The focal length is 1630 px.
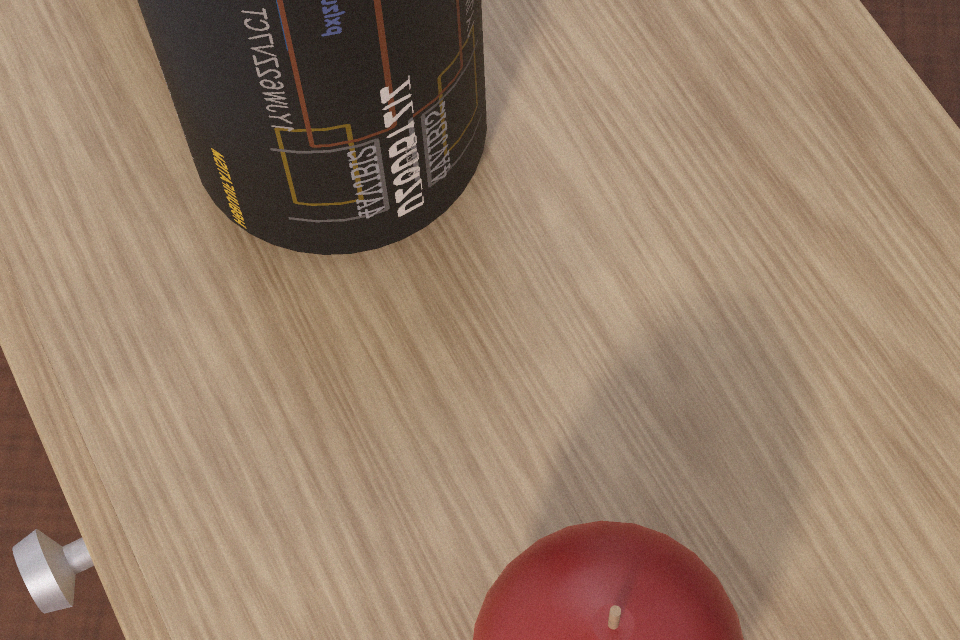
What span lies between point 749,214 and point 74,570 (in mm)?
244

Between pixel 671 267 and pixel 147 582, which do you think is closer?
pixel 147 582

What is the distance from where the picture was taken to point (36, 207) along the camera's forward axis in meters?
0.487

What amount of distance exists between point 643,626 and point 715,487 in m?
0.085

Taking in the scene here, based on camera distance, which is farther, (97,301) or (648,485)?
(97,301)

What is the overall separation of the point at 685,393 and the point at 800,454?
36 millimetres

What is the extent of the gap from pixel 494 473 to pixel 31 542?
0.554ft

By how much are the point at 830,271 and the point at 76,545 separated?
255 mm

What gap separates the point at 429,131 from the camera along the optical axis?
0.434 m

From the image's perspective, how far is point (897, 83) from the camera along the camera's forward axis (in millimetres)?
498

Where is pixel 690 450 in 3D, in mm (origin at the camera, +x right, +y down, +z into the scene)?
(58, 36, 447)

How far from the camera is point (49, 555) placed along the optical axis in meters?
0.521

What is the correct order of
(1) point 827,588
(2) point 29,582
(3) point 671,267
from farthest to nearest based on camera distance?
1. (2) point 29,582
2. (3) point 671,267
3. (1) point 827,588

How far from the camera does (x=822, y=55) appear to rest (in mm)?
504

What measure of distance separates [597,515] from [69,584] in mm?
188

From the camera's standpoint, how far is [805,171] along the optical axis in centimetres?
48.5

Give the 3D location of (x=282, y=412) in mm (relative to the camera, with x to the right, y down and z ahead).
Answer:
(-55, 26, 455)

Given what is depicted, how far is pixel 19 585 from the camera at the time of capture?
2.039 feet

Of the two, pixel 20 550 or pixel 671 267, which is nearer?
pixel 671 267

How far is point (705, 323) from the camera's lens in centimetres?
46.4

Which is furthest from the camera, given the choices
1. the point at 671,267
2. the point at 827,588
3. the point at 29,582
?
the point at 29,582

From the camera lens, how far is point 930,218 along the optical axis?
1.565ft

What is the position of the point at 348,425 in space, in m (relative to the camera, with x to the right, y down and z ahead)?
(-0.037, 0.029, 0.453)
